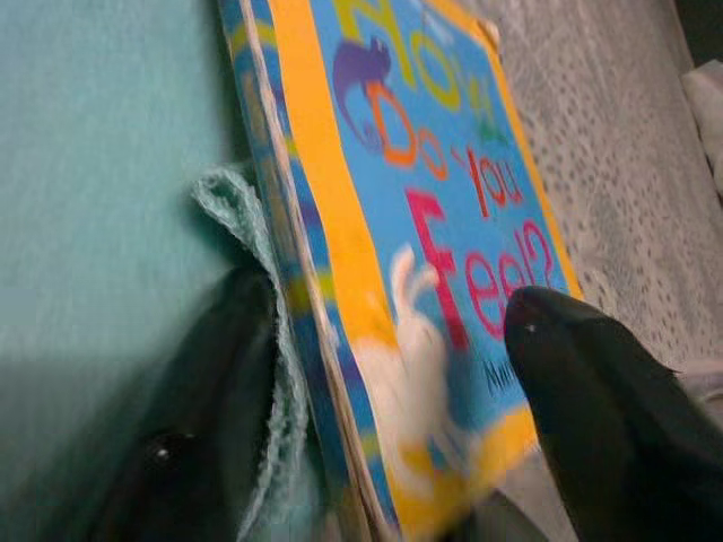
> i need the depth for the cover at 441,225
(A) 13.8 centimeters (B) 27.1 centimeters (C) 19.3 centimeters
(A)
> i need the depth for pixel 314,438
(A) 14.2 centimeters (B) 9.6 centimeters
(B)
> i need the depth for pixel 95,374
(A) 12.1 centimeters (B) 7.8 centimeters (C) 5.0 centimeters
(B)
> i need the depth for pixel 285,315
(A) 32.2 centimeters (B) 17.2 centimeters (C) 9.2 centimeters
(C)
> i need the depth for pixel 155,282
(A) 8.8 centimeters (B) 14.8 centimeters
(A)
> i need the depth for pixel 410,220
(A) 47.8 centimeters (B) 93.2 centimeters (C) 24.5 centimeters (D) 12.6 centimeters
(D)
